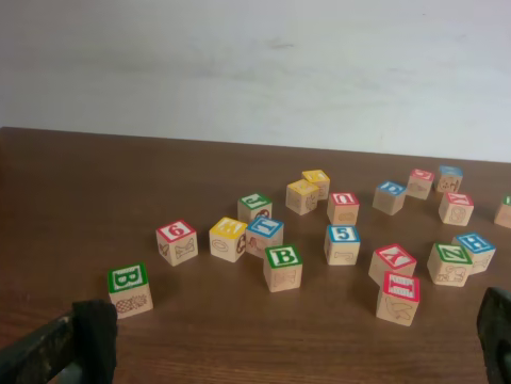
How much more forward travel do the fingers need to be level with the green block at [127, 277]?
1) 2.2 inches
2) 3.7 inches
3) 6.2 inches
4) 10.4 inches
3) 6.2 inches
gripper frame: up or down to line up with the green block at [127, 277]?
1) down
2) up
1) down
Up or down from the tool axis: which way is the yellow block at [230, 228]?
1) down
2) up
1) down
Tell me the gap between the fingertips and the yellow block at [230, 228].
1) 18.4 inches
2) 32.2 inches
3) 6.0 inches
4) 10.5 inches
4) 10.5 inches
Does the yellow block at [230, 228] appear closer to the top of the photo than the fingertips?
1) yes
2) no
1) yes
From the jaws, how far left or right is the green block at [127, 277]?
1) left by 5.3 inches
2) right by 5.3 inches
1) left by 5.3 inches
